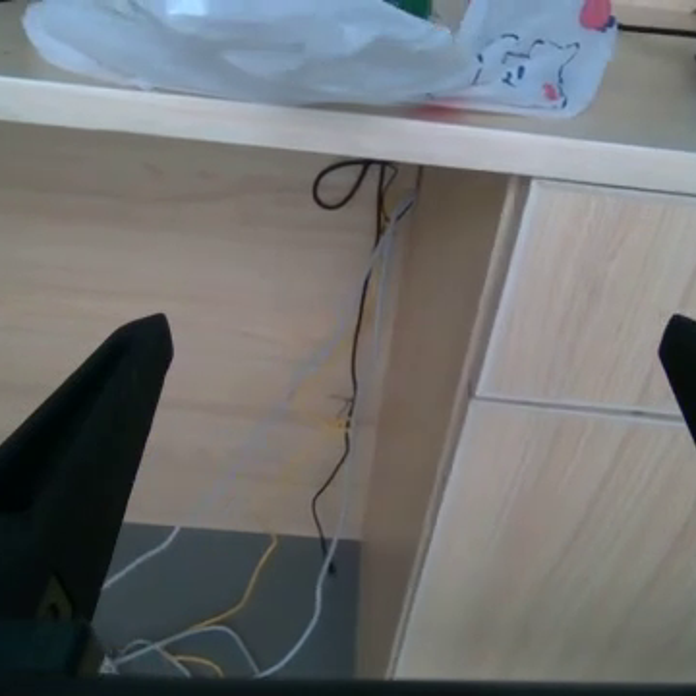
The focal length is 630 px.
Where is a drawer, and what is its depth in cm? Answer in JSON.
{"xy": [627, 258], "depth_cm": 30.2}
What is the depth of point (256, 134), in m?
0.263
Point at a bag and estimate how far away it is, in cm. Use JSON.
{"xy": [283, 51], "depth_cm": 20.5}
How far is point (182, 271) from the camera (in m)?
0.848
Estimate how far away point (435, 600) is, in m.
0.499
